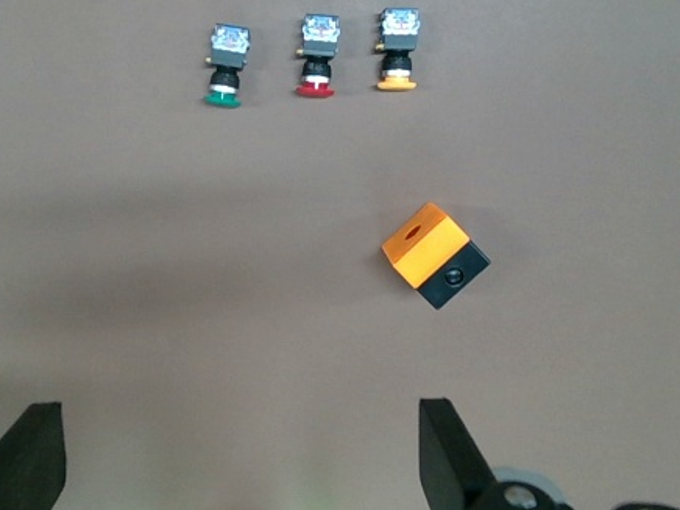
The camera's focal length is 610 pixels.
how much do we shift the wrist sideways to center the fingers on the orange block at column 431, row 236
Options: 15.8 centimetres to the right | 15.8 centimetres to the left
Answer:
15.8 centimetres to the right
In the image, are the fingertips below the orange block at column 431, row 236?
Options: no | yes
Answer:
yes
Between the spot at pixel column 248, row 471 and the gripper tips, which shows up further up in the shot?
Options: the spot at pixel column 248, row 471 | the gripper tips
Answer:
the gripper tips
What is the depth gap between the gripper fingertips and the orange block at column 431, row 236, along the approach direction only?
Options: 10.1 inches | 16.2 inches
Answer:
16.2 inches
